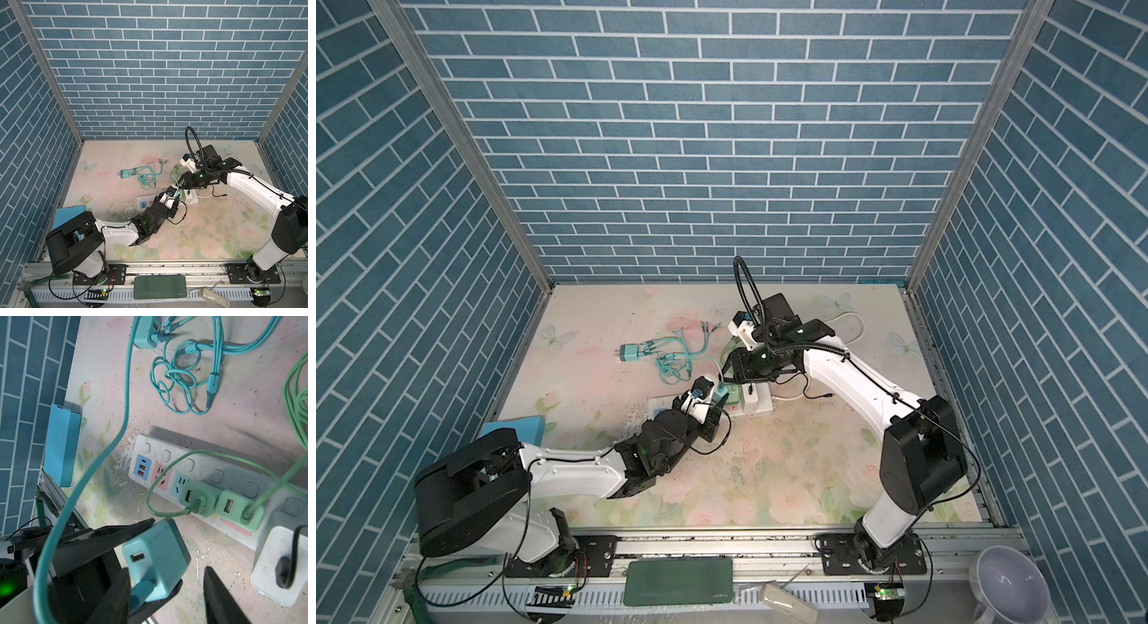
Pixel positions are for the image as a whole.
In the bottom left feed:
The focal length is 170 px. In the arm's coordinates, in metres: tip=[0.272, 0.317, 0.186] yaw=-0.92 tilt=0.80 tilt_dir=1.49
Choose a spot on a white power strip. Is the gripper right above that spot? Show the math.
White power strip: at (214, 475)
Where the gripper would land: (234, 525)
Gap right in the image ≈ -0.022 m
Gap up in the image ≈ 0.056 m
Image right, in the arm's axes = (cos(yaw), sin(yaw)) = (cos(-0.92), sin(-0.92)) = (0.606, -0.796)
Image up, in the arm's axes = (-sin(yaw), cos(yaw)) = (0.796, 0.606)
Move = gap right × image right + gap up × image up = -0.022 × (0.606, -0.796) + 0.056 × (0.796, 0.606) = (0.031, 0.051) m
Goal = tip + move = (0.272, 0.317) + (0.031, 0.051) = (0.303, 0.368) m
Distance to move = √(0.031² + 0.051²) = 0.060 m
Lined up (within 0.02 m)? 0.060 ≥ 0.02, so no
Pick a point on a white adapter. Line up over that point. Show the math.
White adapter: at (300, 547)
Where the gripper would land: (234, 525)
Gap right in the image ≈ 0.061 m
Gap up in the image ≈ 0.003 m
Image right, in the arm's axes = (cos(yaw), sin(yaw)) = (cos(-0.92), sin(-0.92)) = (0.606, -0.796)
Image up, in the arm's axes = (-sin(yaw), cos(yaw)) = (0.796, 0.606)
Move = gap right × image right + gap up × image up = 0.061 × (0.606, -0.796) + 0.003 × (0.796, 0.606) = (0.039, -0.047) m
Goal = tip + move = (0.272, 0.317) + (0.039, -0.047) = (0.311, 0.270) m
Distance to move = √(0.039² + (-0.047)²) = 0.061 m
Lined up already (within 0.02 m)? 0.061 ≥ 0.02, so no
